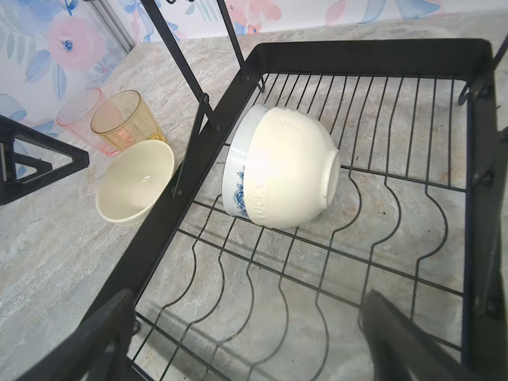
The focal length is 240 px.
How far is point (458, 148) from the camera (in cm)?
26.7
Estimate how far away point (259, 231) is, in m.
0.28
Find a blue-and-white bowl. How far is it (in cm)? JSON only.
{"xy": [232, 177], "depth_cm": 20.6}
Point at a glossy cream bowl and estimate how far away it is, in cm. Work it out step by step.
Pixel: (294, 159)
Edge pixels: (282, 227), (301, 113)
Span in the image = √((301 - 282)² + (227 - 113)²) = 116 px
Physical span ≈ 9.6 cm
Depth = focal length × physical span / span in the image = 240 × 9.6 / 116 = 19.9 cm
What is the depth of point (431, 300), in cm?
20.7
